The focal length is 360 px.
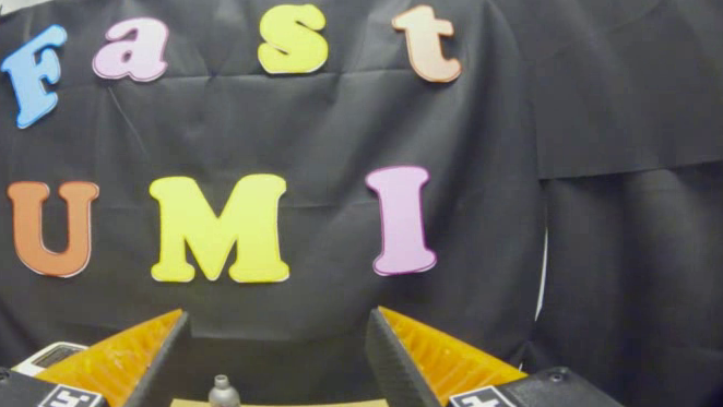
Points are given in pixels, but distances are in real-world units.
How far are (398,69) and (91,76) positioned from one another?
904 mm

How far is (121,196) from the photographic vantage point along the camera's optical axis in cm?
74.6

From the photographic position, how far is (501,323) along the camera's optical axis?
903mm

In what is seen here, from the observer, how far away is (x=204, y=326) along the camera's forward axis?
77.0 centimetres

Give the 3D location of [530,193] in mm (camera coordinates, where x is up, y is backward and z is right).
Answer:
(22, -930, 490)

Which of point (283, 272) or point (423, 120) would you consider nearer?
point (283, 272)

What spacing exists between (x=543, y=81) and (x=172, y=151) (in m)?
1.066

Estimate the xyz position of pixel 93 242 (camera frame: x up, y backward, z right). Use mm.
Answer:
(-131, -712, -672)

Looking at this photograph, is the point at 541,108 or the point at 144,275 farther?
the point at 541,108

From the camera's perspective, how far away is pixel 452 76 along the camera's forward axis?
37.41 inches

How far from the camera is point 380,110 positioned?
89.3 centimetres

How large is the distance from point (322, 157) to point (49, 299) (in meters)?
0.895

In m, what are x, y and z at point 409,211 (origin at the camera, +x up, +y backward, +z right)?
(-0.023, -0.885, 0.120)

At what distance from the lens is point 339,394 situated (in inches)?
32.95

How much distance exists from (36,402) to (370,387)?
966 mm

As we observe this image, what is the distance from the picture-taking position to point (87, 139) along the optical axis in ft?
2.399

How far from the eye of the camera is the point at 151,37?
79.1cm

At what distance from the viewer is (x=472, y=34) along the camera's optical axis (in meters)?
0.963

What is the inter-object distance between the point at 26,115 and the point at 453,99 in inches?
50.43

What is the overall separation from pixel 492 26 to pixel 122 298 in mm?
1436
